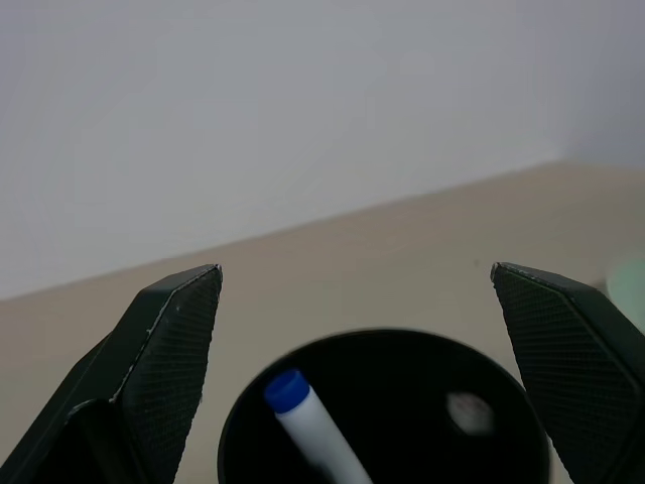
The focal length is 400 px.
From where the picture was taken, the spot at pixel (589, 436) is about 2.6 inches away.
The depth of the spot at pixel (574, 414) is 2.8 inches.
In camera coordinates, the spot at pixel (169, 340) has a depth of 2.8 inches.
The distance separating the spot at pixel (173, 404) and the spot at pixel (574, 414) is roughly 2.9 inches.
The depth of the spot at pixel (173, 404) is 2.8 inches.
The spot at pixel (173, 456) and the spot at pixel (203, 356) are 0.9 inches apart.
The spot at pixel (169, 340) lies at a distance from the spot at pixel (589, 436) of about 2.9 inches.
